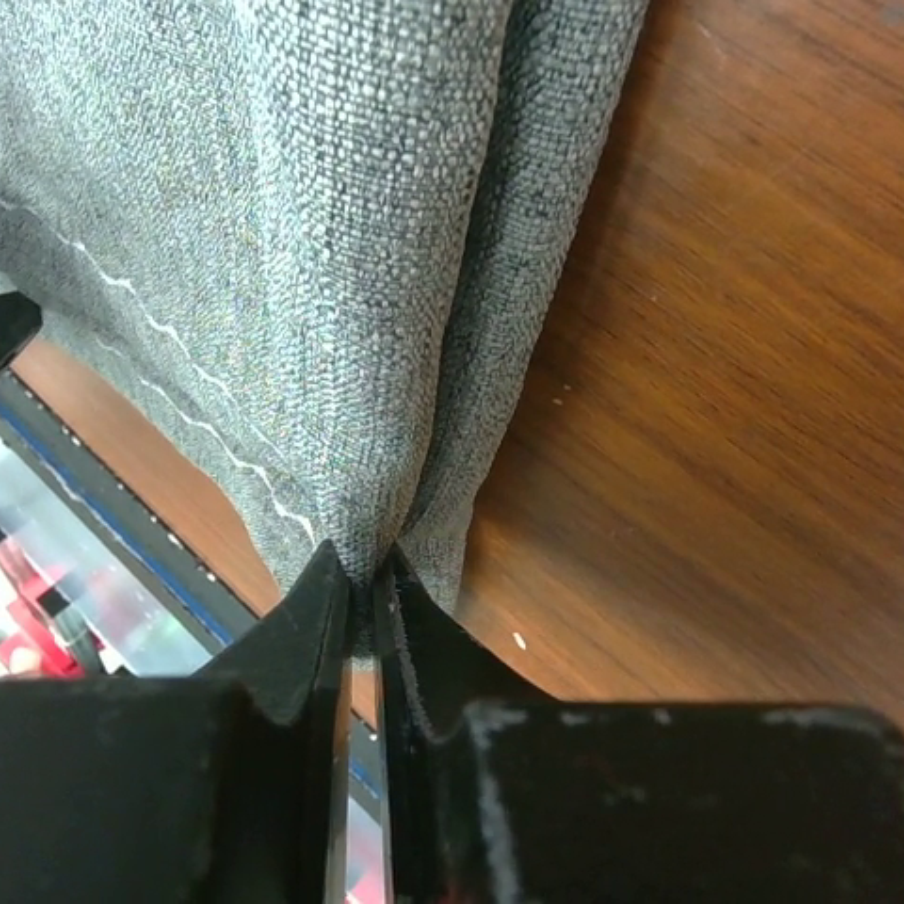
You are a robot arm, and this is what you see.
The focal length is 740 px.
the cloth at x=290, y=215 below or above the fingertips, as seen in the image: above
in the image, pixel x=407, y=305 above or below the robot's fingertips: above
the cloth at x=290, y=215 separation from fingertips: 7.4cm
